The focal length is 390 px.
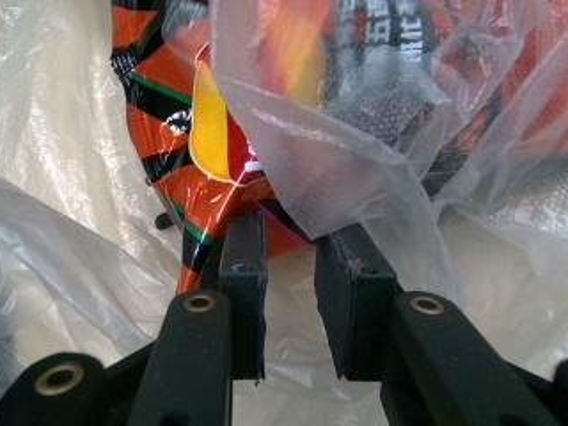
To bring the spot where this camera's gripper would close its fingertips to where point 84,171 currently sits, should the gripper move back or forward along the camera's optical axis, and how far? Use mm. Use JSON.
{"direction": "forward", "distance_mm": 43}

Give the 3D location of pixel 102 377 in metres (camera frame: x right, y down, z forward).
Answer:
(-0.027, 0.024, 0.055)

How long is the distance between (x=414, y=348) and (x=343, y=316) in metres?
0.02

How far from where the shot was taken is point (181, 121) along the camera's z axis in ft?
0.33

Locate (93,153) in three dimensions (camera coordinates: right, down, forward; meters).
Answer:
(-0.082, -0.026, 0.159)

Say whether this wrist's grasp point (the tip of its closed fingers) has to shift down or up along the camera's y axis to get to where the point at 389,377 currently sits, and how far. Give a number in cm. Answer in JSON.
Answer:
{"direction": "down", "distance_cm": 2.4}

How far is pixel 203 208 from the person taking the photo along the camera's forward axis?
0.313 ft

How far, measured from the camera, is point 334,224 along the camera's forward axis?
0.09 m

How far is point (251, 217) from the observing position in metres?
0.10

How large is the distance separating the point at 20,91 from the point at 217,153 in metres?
0.14

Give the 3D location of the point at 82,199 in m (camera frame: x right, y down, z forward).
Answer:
(-0.083, -0.006, 0.153)

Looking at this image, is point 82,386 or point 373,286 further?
point 373,286

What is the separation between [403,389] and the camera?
71 mm

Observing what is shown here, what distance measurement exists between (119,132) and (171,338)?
12.8cm

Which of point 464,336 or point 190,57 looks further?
point 190,57

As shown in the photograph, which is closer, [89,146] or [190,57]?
[190,57]

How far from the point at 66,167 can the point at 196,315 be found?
12.4 cm

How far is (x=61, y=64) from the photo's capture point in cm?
17.5

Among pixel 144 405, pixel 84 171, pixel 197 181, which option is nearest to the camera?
pixel 144 405

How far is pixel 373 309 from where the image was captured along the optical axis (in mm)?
75

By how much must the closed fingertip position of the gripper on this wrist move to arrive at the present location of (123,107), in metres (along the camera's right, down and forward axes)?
(-0.071, -0.054, 0.053)

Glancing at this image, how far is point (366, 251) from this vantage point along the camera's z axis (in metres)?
0.08

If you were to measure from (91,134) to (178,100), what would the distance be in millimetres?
82

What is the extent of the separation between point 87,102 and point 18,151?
3.7 cm

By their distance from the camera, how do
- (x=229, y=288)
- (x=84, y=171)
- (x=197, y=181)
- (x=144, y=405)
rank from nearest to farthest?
(x=144, y=405) → (x=229, y=288) → (x=197, y=181) → (x=84, y=171)

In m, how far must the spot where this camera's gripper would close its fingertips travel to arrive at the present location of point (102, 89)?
0.12

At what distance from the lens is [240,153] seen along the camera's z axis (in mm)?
92
